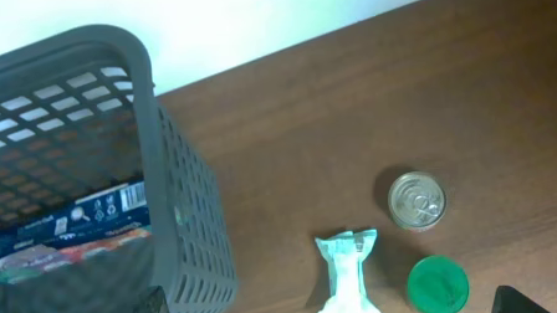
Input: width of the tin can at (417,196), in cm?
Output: It measures about 7.3 cm.
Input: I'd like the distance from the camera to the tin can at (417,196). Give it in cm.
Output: I'd estimate 52.9 cm.
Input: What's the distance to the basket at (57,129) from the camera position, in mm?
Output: The camera is 464 mm from the basket at (57,129).
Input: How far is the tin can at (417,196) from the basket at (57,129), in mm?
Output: Straight line: 442 mm.
